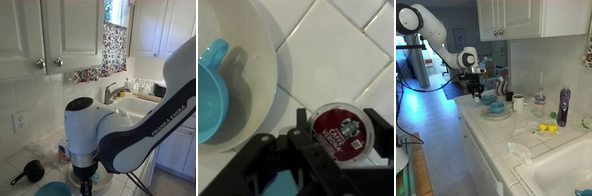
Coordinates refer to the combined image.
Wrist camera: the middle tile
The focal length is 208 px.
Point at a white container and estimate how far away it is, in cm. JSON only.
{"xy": [342, 133], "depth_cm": 15.6}
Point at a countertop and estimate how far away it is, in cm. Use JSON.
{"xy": [330, 56], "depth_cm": 24.4}
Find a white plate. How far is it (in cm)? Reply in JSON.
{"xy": [262, 63], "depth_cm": 23.7}
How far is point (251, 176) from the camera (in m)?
0.09
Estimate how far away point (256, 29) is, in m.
0.22
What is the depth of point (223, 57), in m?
0.23
